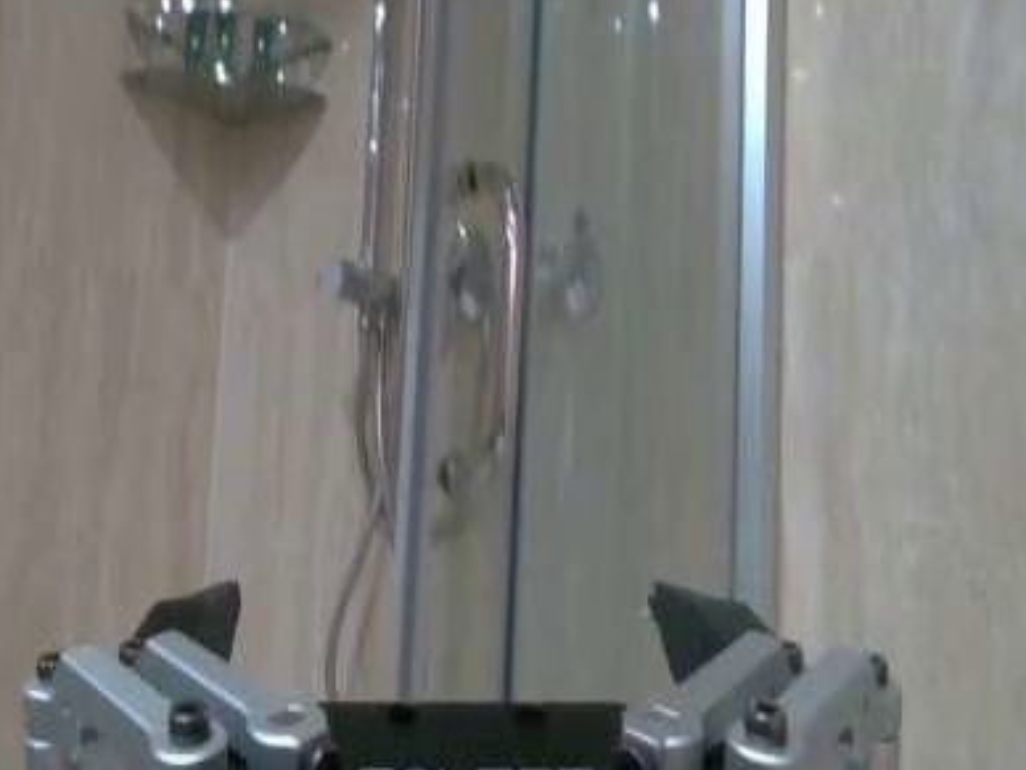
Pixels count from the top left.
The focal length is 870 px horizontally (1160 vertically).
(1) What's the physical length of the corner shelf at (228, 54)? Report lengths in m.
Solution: 0.295
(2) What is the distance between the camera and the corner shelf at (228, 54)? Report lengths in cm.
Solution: 130.6
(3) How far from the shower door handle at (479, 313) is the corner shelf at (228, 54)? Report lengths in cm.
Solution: 87.7
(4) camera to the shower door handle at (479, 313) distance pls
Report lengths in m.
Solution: 0.544
